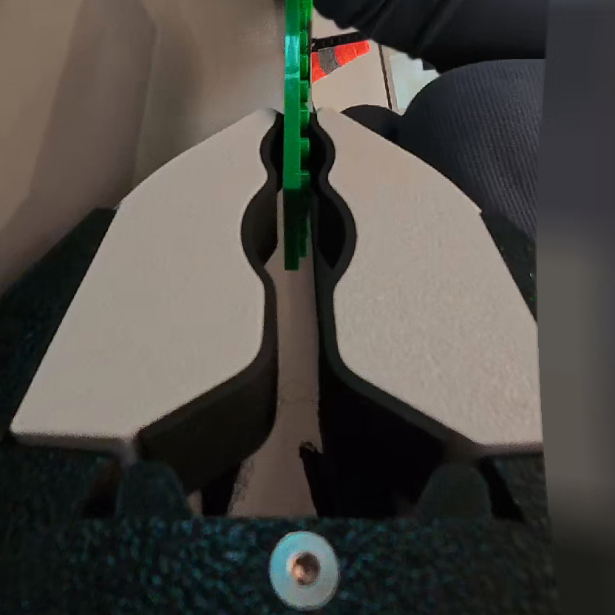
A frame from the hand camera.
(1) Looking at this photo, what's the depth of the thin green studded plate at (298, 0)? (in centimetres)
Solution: 12.6 cm
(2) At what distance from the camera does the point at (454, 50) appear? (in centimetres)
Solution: 42.3 cm
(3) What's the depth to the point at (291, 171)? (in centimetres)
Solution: 11.0 cm
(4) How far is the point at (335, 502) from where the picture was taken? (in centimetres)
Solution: 30.5 cm
